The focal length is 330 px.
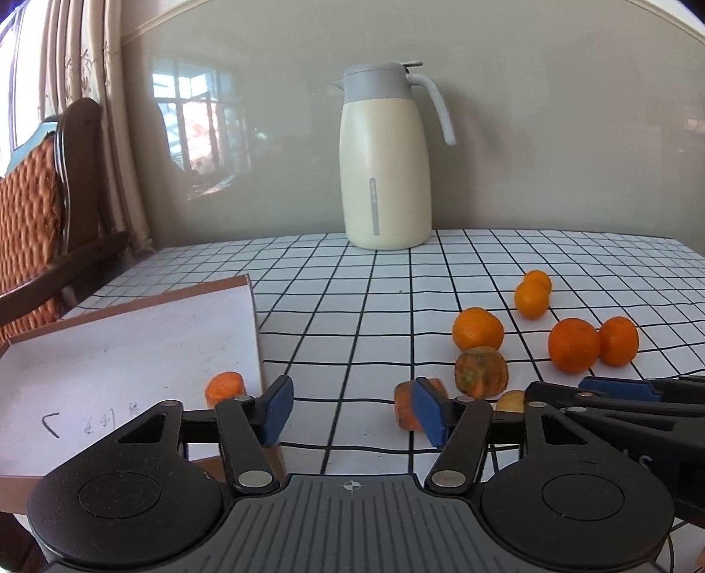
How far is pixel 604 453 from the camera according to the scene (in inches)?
2.26

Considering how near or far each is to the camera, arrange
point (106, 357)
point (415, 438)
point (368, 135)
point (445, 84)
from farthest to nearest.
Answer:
1. point (445, 84)
2. point (368, 135)
3. point (106, 357)
4. point (415, 438)

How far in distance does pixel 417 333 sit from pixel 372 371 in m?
0.061

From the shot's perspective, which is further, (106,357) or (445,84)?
(445,84)

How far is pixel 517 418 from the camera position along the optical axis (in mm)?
85

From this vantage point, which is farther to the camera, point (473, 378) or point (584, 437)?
point (473, 378)

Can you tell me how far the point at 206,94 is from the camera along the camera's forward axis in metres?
0.514

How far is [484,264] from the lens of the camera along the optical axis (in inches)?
15.62

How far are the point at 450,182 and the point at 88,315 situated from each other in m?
0.573

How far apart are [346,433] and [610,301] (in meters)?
0.313

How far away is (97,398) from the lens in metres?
0.213

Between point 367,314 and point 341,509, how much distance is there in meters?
0.262

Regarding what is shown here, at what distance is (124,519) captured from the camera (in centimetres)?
4.0

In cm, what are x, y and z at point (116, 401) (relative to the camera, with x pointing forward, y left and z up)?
(21.2, 19.5, -8.0)

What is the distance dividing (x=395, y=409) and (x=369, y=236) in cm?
31.1

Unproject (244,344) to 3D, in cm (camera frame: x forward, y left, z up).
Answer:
(27.6, 9.4, -3.4)

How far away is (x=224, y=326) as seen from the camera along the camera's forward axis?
30.2 centimetres

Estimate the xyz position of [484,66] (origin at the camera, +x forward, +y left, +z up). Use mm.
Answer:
(428, -228, 413)

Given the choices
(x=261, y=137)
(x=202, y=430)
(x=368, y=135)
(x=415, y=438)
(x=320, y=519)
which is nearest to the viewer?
(x=320, y=519)

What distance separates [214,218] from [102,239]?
0.843ft

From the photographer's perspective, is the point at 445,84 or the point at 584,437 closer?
the point at 584,437

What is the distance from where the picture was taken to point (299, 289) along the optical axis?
1.238 feet

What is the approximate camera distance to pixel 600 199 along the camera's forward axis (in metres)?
0.486
